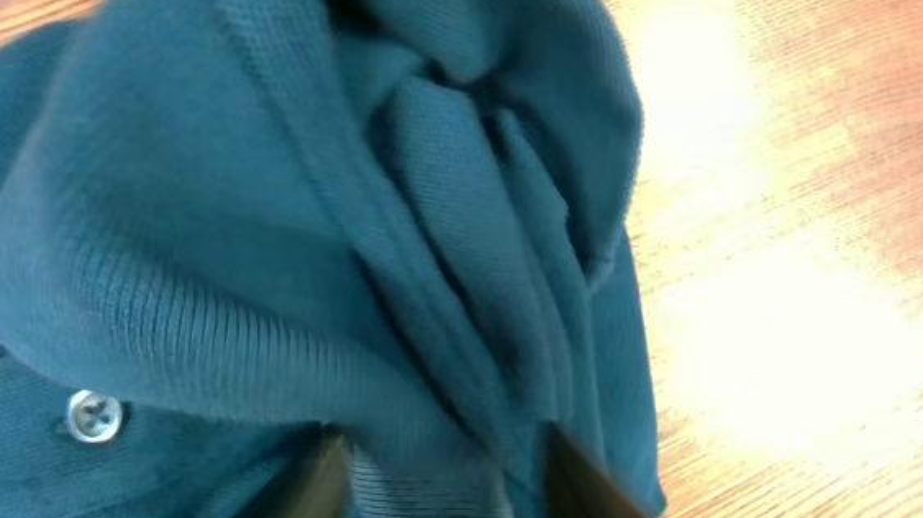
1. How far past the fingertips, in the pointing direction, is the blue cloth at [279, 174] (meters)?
0.035
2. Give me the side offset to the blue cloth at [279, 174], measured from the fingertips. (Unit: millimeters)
34 to the left
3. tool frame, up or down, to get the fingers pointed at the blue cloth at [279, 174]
up
